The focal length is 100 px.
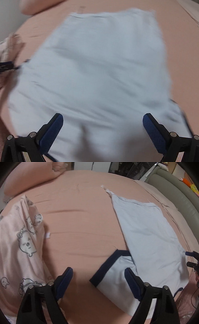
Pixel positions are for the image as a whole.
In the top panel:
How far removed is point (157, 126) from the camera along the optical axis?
0.073m

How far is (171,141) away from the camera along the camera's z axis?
0.047 m

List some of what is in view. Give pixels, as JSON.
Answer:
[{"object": "pink cloth", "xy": [8, 45]}, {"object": "shirt", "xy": [104, 70]}]

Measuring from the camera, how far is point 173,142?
45mm

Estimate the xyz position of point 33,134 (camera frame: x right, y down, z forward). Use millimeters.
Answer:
(-57, 45, 58)

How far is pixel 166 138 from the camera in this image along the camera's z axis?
5.3cm

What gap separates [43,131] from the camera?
0.216ft

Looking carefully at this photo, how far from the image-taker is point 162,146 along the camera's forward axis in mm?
52

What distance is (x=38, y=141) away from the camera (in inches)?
2.03

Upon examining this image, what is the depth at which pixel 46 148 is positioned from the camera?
57 millimetres
